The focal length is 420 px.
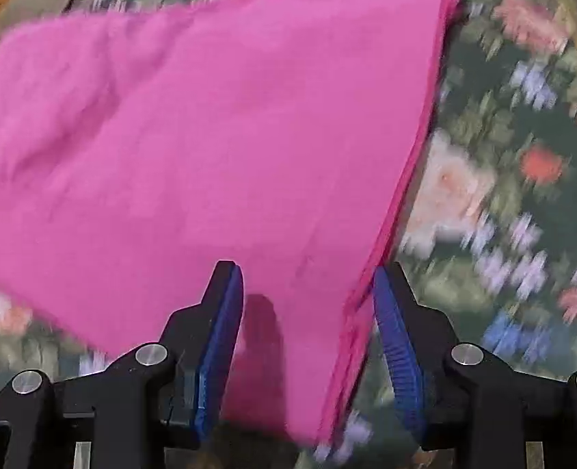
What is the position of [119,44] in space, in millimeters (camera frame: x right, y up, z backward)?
(-113, 120, -241)

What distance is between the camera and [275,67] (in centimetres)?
20.7

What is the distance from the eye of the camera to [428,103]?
175 millimetres

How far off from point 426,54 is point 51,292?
200 mm

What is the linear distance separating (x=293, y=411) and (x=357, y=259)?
0.180 feet

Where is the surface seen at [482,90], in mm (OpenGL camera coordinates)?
(97, 69, -185)

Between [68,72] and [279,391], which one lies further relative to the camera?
[68,72]

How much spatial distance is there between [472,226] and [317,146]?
72 millimetres

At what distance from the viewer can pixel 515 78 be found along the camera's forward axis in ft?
0.610

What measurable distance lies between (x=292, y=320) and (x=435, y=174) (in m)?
0.087

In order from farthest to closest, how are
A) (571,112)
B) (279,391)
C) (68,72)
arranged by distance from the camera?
(68,72)
(571,112)
(279,391)

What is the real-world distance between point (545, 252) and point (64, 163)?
226mm

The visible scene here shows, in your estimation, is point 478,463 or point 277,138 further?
point 277,138

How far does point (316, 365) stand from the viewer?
0.126 m

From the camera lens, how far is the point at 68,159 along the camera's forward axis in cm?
19.6

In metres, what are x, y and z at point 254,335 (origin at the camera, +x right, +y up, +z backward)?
(-0.011, -0.033, -0.134)

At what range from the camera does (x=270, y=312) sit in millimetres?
138

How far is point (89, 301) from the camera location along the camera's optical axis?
147 mm

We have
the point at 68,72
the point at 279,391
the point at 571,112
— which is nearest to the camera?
the point at 279,391

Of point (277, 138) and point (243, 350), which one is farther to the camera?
point (277, 138)

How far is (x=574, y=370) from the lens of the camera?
4.67 inches

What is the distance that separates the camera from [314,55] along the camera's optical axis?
20.4 centimetres

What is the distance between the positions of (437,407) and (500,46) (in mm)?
207
